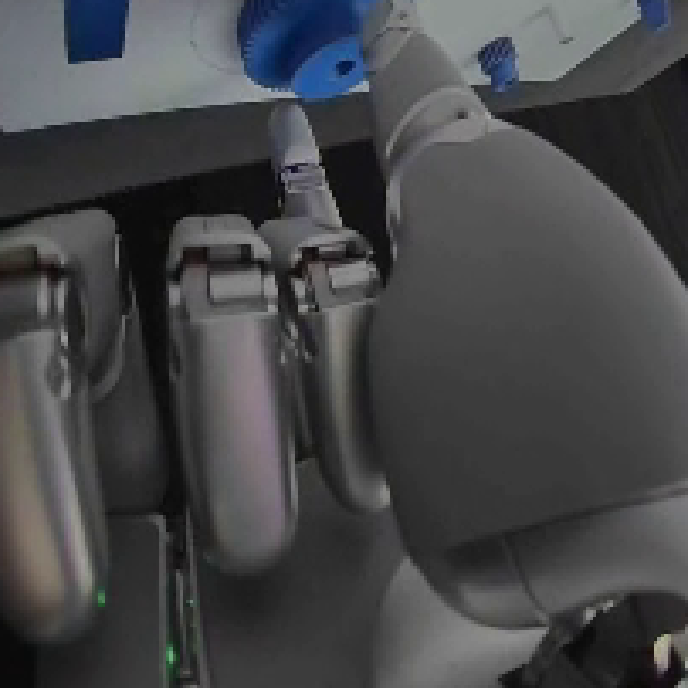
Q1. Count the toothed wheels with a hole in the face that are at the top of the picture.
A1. Just one.

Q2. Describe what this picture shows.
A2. A grey robotic hand with metallic fingers reaches towards a blue gear on a white surface, with other blue parts nearby.

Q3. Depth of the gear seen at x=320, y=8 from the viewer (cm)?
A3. 11.1

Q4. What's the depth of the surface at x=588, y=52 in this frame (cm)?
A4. 29.6

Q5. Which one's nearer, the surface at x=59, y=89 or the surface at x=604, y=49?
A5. surface at x=59, y=89

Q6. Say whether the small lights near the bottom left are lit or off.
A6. They are lit and glowing green.

